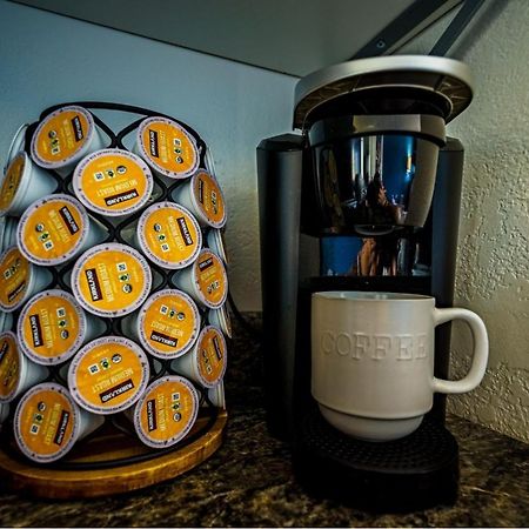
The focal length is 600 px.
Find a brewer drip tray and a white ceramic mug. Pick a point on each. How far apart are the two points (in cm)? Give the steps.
Brewer drip tray: pixel (377, 467), depth ≈ 37.3 cm
White ceramic mug: pixel (382, 360), depth ≈ 38.9 cm
Difference across the image ≈ 6.4 cm
Depth difference = 38.9 − 37.3 = 1.6 cm
Distance = √(difference across the image² + depth difference²) = √(6.4² + 1.6²) = 6.6 cm
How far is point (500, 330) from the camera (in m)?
0.486
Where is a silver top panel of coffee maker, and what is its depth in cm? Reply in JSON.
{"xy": [386, 76], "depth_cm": 38.0}
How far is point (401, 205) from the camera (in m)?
0.404
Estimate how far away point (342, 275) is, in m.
0.458
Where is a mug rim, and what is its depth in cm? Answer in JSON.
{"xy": [369, 295], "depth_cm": 45.1}
